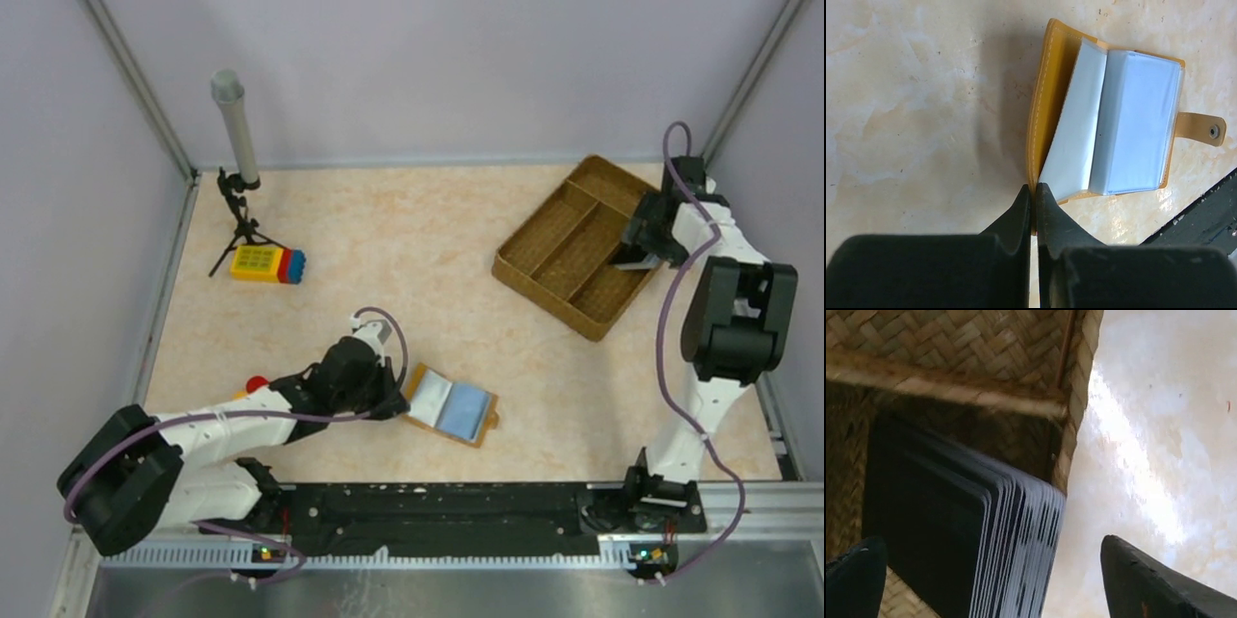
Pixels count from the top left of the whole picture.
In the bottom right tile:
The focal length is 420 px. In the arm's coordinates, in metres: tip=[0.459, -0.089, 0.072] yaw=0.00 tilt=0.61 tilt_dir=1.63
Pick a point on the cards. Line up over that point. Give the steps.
Cards: at (933, 531)
Where the gripper would land: (993, 543)
Gap right in the picture ≈ -0.021 m
Gap up in the picture ≈ 0.004 m
Picture right, in the arm's axes = (cos(yaw), sin(yaw)) = (cos(0.00), sin(0.00)) = (1.000, 0.000)
Picture up, in the arm's axes = (-sin(yaw), cos(yaw)) = (0.000, 1.000)
Move = gap right × picture right + gap up × picture up = -0.021 × (1.000, 0.000) + 0.004 × (0.000, 1.000) = (-0.021, 0.004) m
Goal = tip + move = (0.459, -0.089) + (-0.021, 0.004) = (0.438, -0.085) m
Distance to move = √((-0.021)² + 0.004²) = 0.021 m
Lined up to begin with (within 0.02 m)? 0.021 ≥ 0.02, so no
